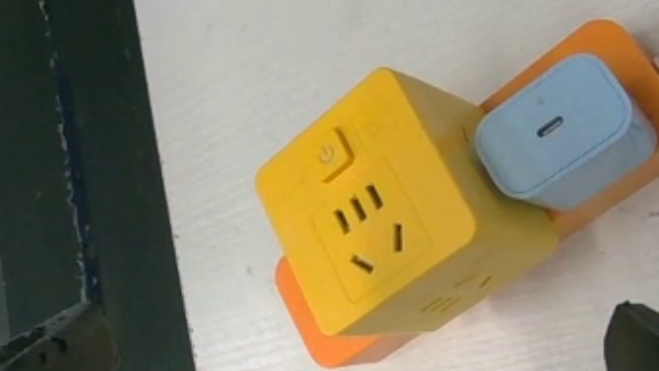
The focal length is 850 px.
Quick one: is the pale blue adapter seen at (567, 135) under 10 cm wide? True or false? True
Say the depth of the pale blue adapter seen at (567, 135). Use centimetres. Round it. 23 cm
